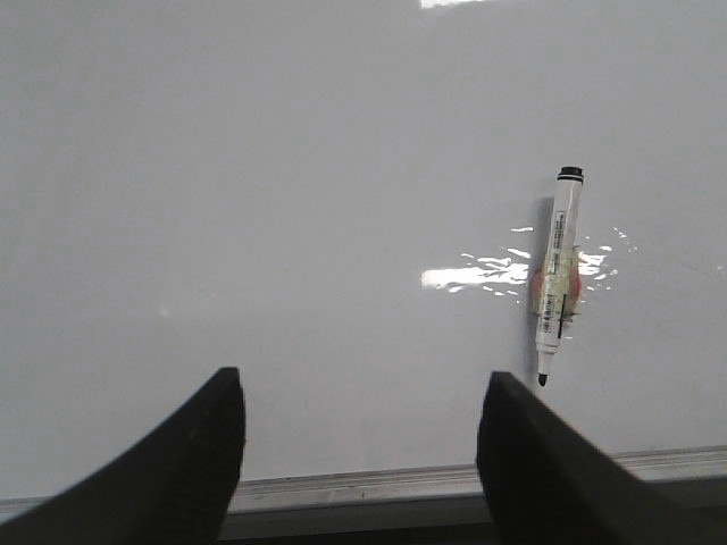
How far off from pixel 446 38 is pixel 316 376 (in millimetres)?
250

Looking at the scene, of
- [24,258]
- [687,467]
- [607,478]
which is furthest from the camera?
[24,258]

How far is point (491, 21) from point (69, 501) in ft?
1.30

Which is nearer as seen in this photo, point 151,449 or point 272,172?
point 151,449

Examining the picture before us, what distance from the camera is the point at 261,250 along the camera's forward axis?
0.38m

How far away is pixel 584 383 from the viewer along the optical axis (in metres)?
0.36

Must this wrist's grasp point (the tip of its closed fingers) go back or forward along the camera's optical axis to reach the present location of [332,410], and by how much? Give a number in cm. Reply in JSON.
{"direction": "forward", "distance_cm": 25.3}

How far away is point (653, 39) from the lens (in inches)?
15.18

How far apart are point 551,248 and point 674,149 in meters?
0.11

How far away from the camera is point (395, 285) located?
14.82 inches

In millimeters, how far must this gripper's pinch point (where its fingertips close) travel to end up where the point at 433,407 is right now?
264

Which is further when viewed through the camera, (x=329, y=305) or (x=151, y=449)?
(x=329, y=305)

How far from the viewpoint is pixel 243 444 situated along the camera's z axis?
0.11m

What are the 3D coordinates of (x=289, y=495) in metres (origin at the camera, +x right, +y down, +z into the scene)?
(-0.048, 0.159, 0.364)

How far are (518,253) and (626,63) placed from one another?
0.494 ft

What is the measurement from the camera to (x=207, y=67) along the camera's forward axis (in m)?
0.40

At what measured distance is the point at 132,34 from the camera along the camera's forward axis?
0.41 metres

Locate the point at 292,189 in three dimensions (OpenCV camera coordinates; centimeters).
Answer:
(-5.0, -4.2, 38.8)

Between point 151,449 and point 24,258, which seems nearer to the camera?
point 151,449

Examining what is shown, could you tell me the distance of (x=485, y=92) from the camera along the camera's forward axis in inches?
15.28

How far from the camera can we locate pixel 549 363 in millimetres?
353

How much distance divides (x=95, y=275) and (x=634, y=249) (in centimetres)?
36.2

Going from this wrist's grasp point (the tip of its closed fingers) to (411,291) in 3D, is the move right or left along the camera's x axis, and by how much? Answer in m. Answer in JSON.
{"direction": "right", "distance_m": 0.032}

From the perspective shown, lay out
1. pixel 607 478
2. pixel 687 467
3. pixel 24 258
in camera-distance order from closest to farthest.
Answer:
1. pixel 607 478
2. pixel 687 467
3. pixel 24 258

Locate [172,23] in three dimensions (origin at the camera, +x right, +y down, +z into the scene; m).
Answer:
(-0.138, -0.163, 0.406)

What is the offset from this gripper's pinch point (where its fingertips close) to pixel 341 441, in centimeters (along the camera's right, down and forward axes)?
(-1.5, 9.2, 25.1)

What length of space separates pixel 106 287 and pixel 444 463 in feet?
0.84
